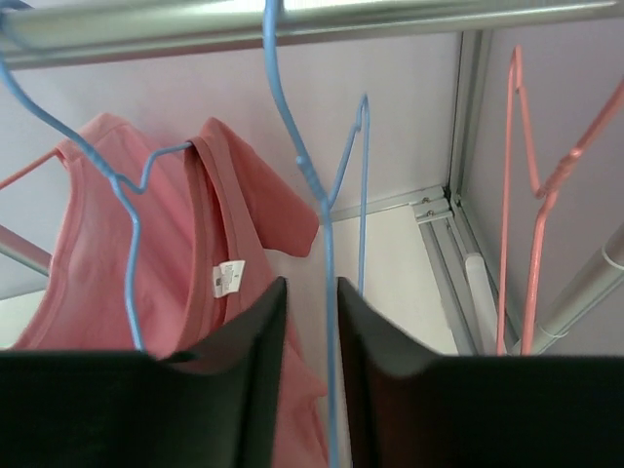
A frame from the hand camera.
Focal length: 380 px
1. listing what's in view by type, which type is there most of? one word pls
Hangers
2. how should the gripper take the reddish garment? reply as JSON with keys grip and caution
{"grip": "gently pinch a fold of the fabric", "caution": "avoid snagging it or yanking it off whatever it hangs on"}
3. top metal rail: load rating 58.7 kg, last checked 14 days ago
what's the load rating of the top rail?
58.7 kg
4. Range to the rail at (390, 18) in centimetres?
10.9
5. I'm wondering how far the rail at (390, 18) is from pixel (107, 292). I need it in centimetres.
32.8
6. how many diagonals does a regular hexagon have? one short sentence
A regular hexagon has nine diagonals.
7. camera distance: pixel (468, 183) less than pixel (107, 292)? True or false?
False.
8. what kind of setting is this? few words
inside a white wardrobe-like space
